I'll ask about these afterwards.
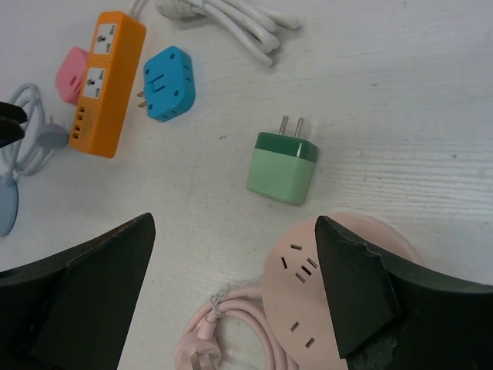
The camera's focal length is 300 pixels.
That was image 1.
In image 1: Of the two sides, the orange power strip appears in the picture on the left.
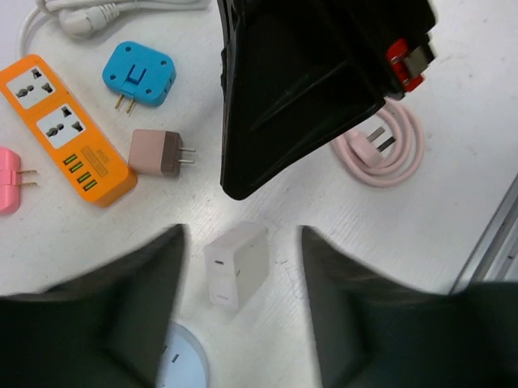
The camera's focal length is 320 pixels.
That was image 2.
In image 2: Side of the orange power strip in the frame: left.
